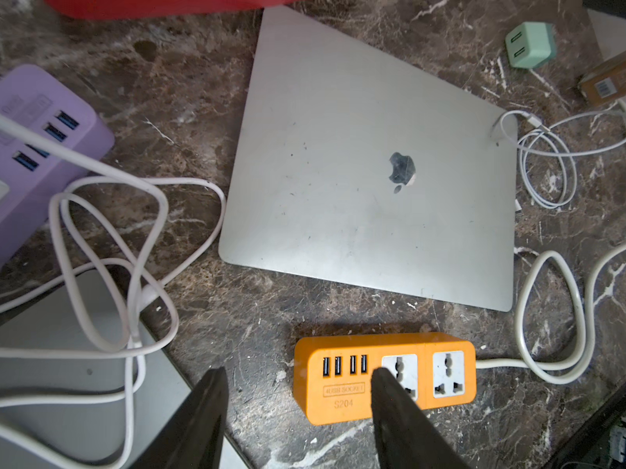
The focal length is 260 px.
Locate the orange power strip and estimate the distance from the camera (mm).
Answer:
(344,385), 194 mm

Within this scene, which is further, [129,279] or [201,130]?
[201,130]

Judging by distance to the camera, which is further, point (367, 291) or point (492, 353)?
point (492, 353)

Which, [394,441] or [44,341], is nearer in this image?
[394,441]

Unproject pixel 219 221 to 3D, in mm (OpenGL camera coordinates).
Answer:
(-73, 10, -199)

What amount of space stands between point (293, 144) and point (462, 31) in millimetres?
273

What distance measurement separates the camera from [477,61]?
330 mm

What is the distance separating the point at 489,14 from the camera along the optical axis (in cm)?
34.7

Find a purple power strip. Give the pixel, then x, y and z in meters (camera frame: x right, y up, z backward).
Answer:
[5, 163], at (-0.171, 0.037, -0.134)

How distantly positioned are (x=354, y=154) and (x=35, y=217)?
9.17 inches

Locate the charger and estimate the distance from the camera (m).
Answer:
(529, 45), 0.329 m

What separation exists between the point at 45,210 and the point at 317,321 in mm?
205

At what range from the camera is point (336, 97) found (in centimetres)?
23.6

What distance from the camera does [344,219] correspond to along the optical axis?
227mm

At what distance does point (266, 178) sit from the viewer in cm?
20.6

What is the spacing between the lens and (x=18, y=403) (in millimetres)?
137

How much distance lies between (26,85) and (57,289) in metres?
0.11

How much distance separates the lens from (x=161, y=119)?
0.637ft

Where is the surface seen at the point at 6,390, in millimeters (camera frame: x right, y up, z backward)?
(-175, -83, -138)

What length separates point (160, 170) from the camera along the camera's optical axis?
19.1 centimetres

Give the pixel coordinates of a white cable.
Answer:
[535, 120]
